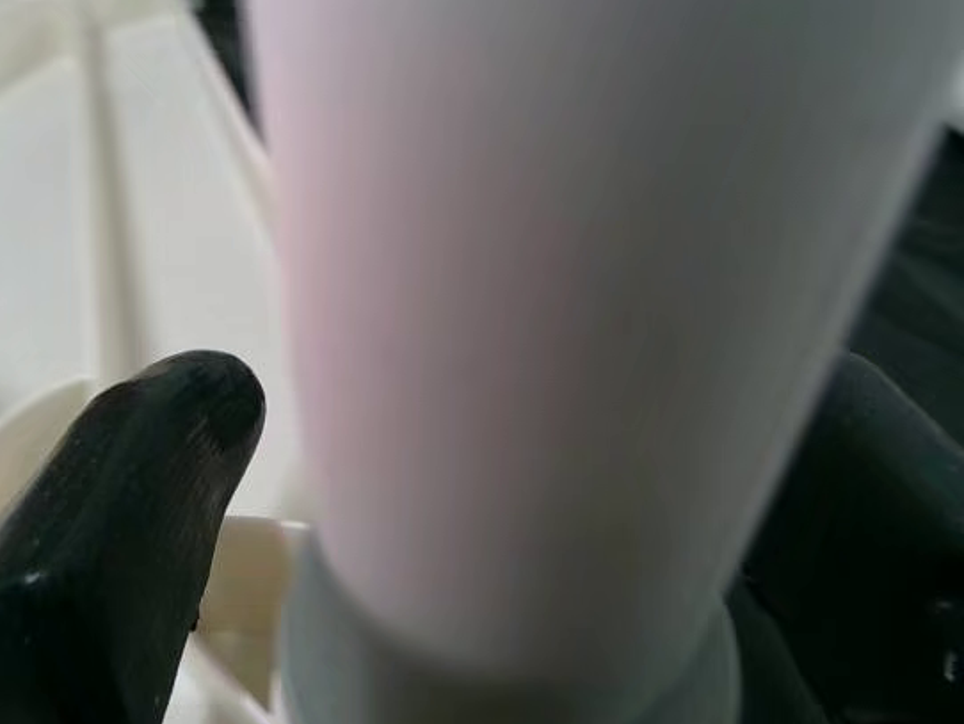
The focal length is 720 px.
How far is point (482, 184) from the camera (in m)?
0.045
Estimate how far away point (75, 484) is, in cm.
6.1
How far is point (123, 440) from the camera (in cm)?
6.6
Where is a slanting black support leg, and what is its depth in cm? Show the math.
Pixel: (112, 497)
Endpoints: (2, 517), (183, 647)
Size in the image = √((183 − 2)² + (647 − 517)²) = 223 px
Physical size ≈ 1.9 cm
Distance from the camera = focal length × physical size / size in the image = 720 × 1.9 / 223 = 6.1 cm
